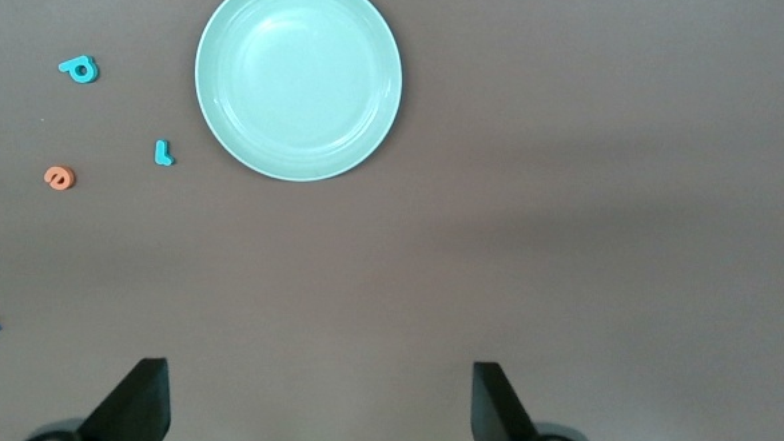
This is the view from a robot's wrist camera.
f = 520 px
Give the lateral move that would center the gripper on the empty green plate at (297,78). Report lengths in m. Just the number. Use signs: + is right. -0.049
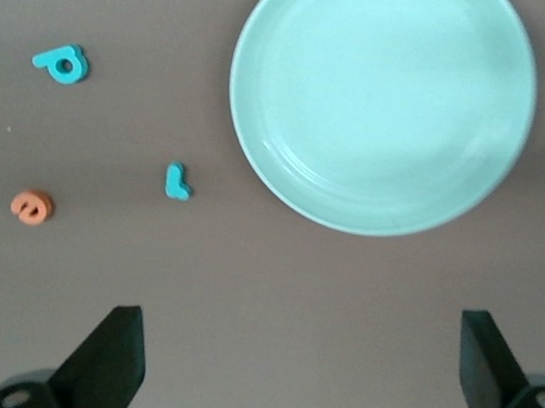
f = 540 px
Give the lateral move that would center the gripper on the green plate at (382,87). Report lengths in m. Just the number. Count right as positive. +0.040
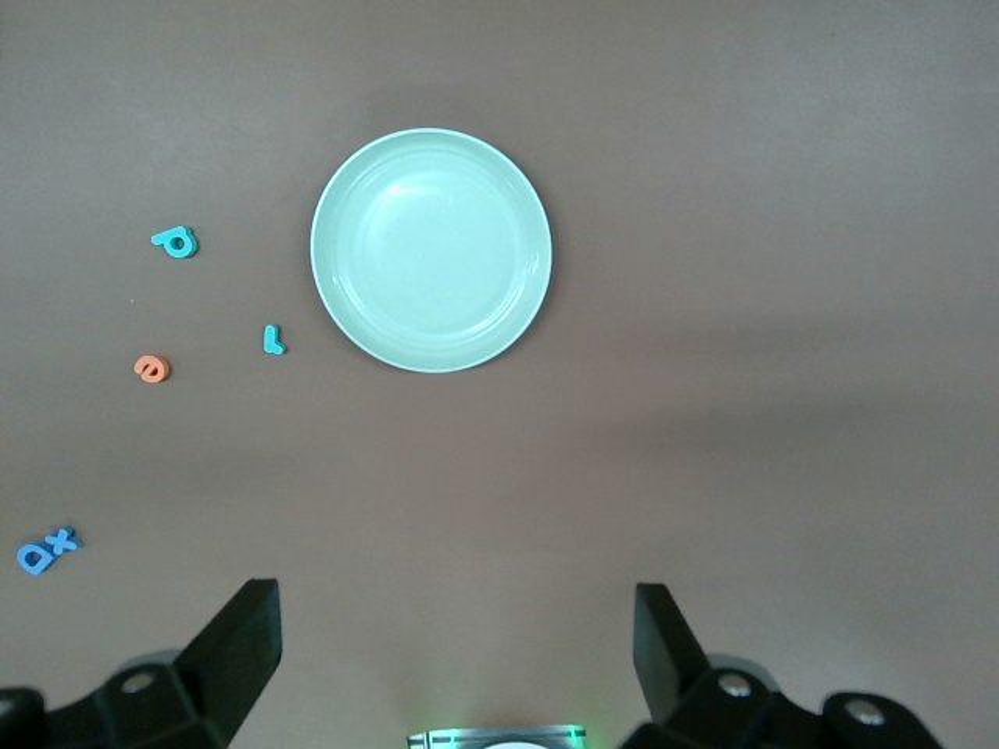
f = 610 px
Give the lateral move that would center the gripper on the green plate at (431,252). Report lengths in m. Just the number. Positive means right. -0.047
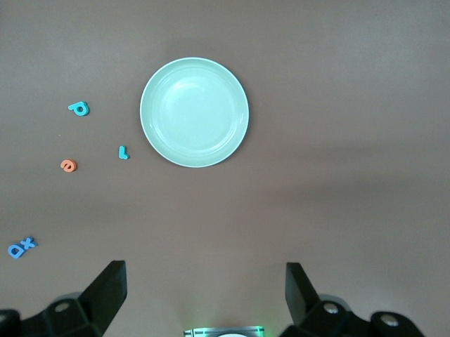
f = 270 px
Give the lateral move that would center the gripper on the green plate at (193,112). Report lengths in m. Just the number. Use signs: + is right. -0.049
